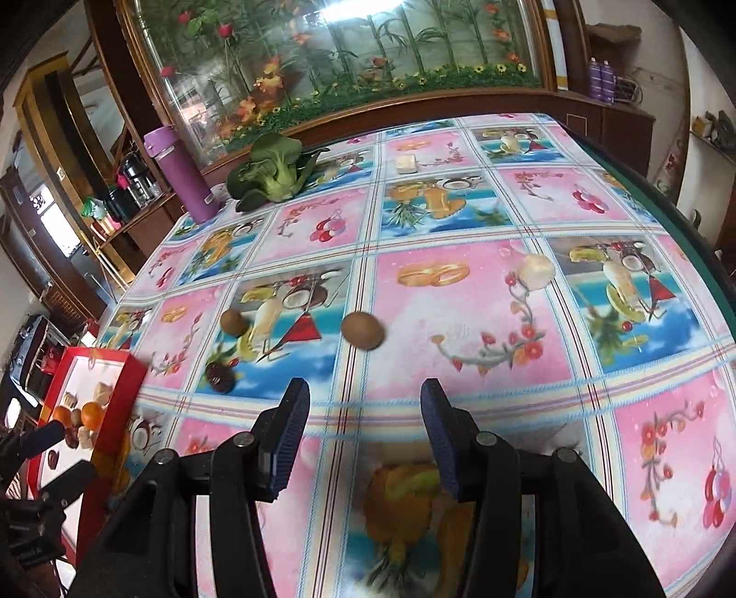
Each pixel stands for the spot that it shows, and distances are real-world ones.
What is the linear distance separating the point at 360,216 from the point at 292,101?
46.28 inches

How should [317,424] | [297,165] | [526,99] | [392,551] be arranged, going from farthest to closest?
[526,99] → [297,165] → [317,424] → [392,551]

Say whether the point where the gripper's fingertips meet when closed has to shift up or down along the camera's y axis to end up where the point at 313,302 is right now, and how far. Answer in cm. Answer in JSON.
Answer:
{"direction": "up", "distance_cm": 4.3}

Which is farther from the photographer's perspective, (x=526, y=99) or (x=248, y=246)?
(x=526, y=99)

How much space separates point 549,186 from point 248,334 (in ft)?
1.138

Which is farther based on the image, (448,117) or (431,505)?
(448,117)

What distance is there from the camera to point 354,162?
16.21 inches

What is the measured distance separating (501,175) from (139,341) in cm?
49.1

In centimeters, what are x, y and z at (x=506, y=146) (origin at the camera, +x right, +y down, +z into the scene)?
(20.9, -24.3, 33.0)

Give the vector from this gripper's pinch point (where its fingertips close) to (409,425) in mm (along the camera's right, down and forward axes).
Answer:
(22, 24, 11)

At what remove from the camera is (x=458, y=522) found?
9.9 cm

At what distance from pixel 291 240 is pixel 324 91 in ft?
3.715

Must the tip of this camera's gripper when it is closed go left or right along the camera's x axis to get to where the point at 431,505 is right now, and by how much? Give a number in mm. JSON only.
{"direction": "right", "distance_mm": 30}

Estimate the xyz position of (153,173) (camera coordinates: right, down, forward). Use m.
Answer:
(-1.190, -0.776, 1.122)

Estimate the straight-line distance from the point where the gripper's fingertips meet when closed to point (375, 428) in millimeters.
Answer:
31

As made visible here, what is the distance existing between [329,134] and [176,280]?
1.008m

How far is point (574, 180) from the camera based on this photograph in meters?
0.245

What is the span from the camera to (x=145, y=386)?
0.719 feet

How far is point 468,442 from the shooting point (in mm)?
74

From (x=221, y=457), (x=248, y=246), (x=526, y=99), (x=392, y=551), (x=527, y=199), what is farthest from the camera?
(x=526, y=99)

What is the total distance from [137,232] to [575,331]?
190.5 cm

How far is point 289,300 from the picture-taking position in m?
0.233

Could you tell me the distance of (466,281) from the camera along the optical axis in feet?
0.634

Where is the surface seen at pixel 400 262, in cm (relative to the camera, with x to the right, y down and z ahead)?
(2.9, -3.9, 22.4)

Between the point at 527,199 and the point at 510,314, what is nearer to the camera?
the point at 510,314

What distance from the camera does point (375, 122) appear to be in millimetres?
993

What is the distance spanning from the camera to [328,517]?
4.56 inches
